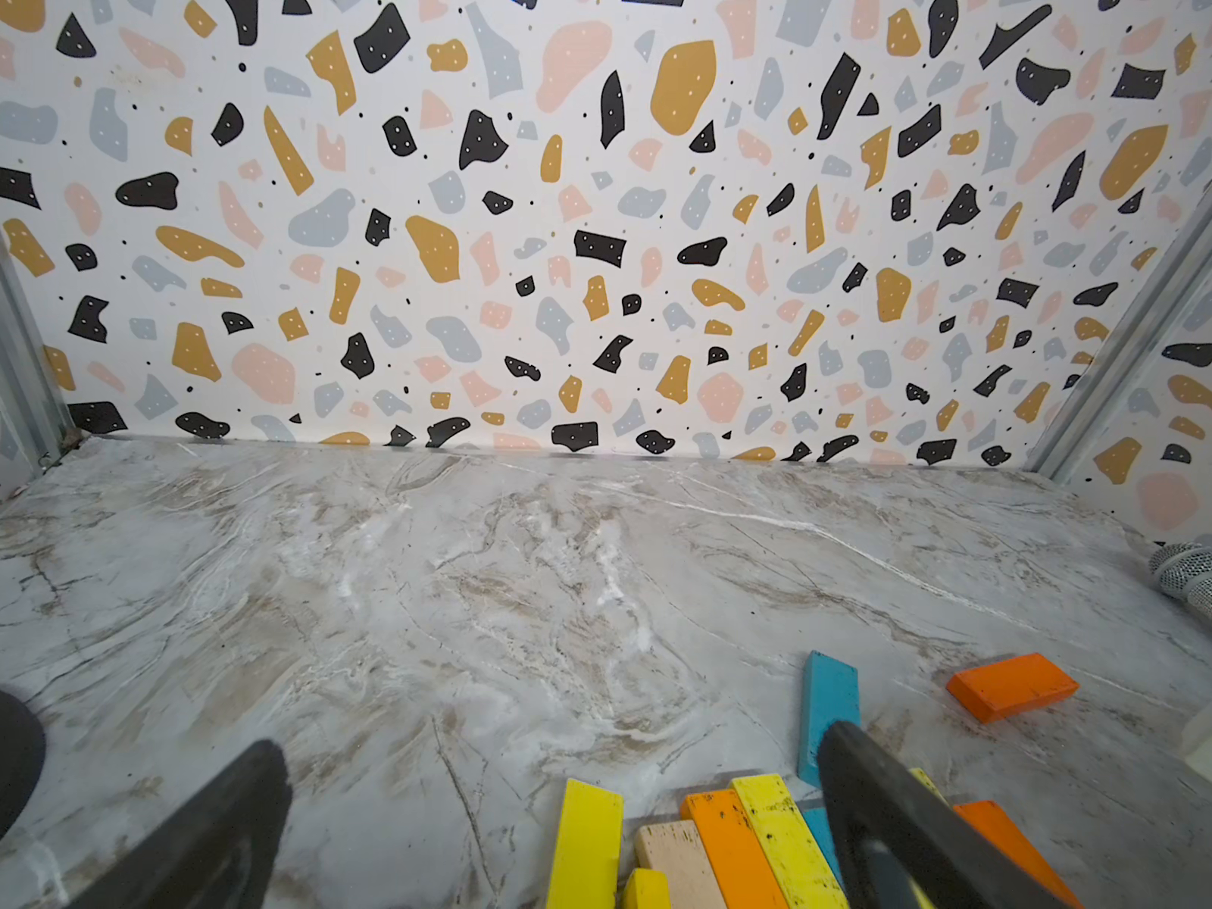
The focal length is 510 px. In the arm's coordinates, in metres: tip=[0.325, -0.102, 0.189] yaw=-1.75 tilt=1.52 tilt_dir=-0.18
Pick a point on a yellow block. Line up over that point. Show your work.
Yellow block: at (590, 825)
Where the gripper would land: below the image
Error right in the image ≈ 0.046 m
Error up in the image ≈ 0.076 m
Image right, in the arm's axes = (cos(yaw), sin(yaw)) = (cos(-1.75), sin(-1.75)) = (-0.178, -0.984)
Image up, in the arm's axes = (-sin(yaw), cos(yaw)) = (0.984, -0.178)
Move = error right × image right + error up × image up = 0.046 × (-0.178, -0.984) + 0.076 × (0.984, -0.178) = (0.067, -0.059) m
New position = tip + move = (0.325, -0.102) + (0.067, -0.059) = (0.392, -0.161) m
Distance to move = √(0.067² + (-0.059)²) = 0.089 m
Already lined up (within 0.02 m)? 0.089 ≥ 0.02, so no
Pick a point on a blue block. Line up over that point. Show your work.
Blue block: at (832, 689)
Where the gripper would land: below the image
Error right in the image ≈ 0.213 m
Error up in the image ≈ 0.164 m
Image right, in the arm's axes = (cos(yaw), sin(yaw)) = (cos(-1.75), sin(-1.75)) = (-0.178, -0.984)
Image up, in the arm's axes = (-sin(yaw), cos(yaw)) = (0.984, -0.178)
Move = error right × image right + error up × image up = 0.213 × (-0.178, -0.984) + 0.164 × (0.984, -0.178) = (0.123, -0.239) m
New position = tip + move = (0.325, -0.102) + (0.123, -0.239) = (0.448, -0.341) m
Distance to move = √(0.123² + (-0.239)²) = 0.269 m
Already lined up (within 0.02 m)? 0.269 ≥ 0.02, so no
